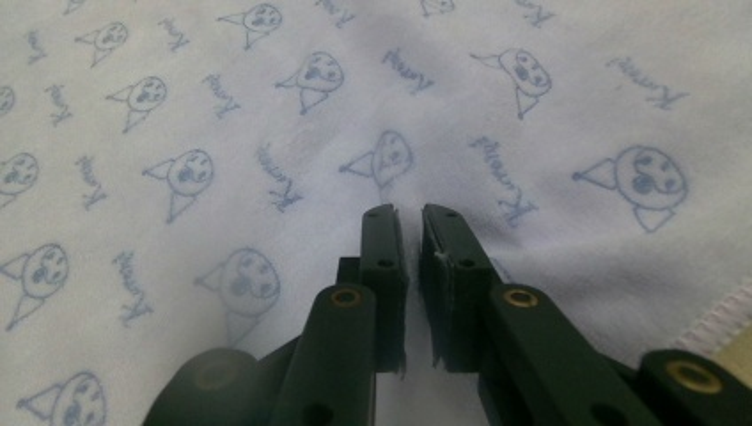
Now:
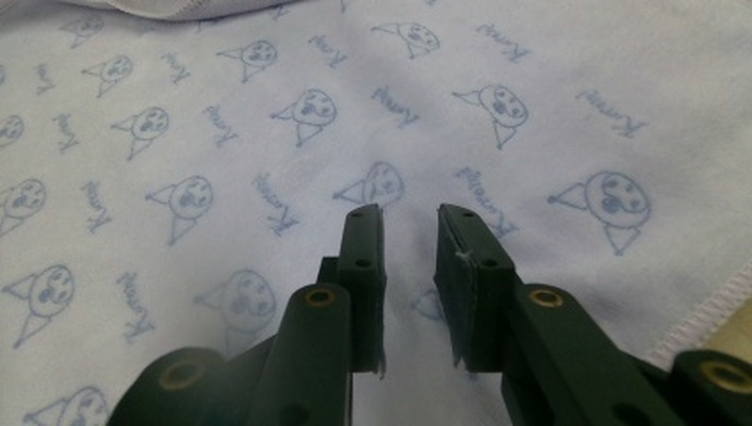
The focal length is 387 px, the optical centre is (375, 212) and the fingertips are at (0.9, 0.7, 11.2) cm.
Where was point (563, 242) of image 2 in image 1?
[586, 224]
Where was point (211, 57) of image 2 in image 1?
[212, 23]
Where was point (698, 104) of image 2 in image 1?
[748, 72]
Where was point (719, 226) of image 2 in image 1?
out of view
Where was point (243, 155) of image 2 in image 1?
[246, 127]
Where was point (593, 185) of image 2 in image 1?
[623, 161]
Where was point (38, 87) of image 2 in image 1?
[29, 57]
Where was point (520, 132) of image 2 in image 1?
[543, 102]
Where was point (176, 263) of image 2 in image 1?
[174, 242]
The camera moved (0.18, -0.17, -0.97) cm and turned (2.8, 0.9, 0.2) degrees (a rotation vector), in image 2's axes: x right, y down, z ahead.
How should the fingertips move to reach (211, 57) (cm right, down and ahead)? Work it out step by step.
Match in image 1: (212, 23)
Lens distortion: small
Without the rotation = (212, 23) rotated by (-2.8, -0.9, -0.2) degrees = (208, 45)
Shift in y = 45 - 57 = -12 px
Pixels from centre = 45 - 212 = -167 px
Depth = (focal length · move down - pixels from centre · move ahead) / shift = (387 · (-0.17) - (-167) · (-0.97)) / (-12) = (-65.79 - 161.99) / (-12) = -227.78 / (-12) = 19.0 cm
Right of the camera = (x - centre x) · depth / focal length = (211 - 375) · 19.0 / 387 = -8.1 cm
Down from the camera = (y - centre y) · depth / focal length = (57 - 212) · 19.0 / 387 = -7.6 cm
Offset = (right, down, depth) - fingertips = (-8.1, -7.6, 19.0) - (0.9, 0.7, 11.2) = (-9.0, -8.3, 7.8) cm
If I closed now, would that point be between the fingertips? no
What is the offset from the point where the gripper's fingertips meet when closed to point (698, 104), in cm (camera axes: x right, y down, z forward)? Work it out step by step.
Match in image 1: (748, 72)
Lens distortion: small, but the point shifts too little to triangulate reliably
Depth ≈ 13.2 cm
Right of the camera ≈ 11.2 cm
Down from the camera ≈ -3.7 cm
Offset = (right, down, depth) - fingertips = (11.2, -3.7, 13.2) - (0.9, 0.7, 11.2) = (10.3, -4.4, 2.0) cm
If I closed now, would that point be between the fingertips? no
